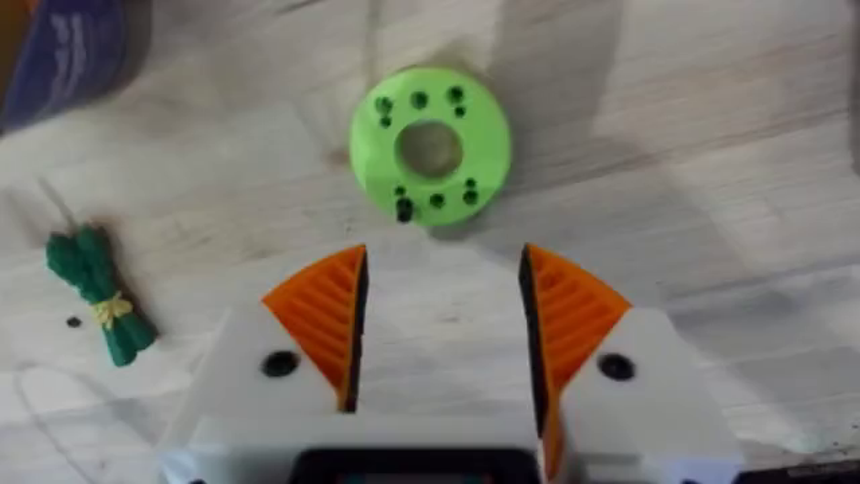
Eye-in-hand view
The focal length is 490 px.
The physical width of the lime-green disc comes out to 3.4 inches.
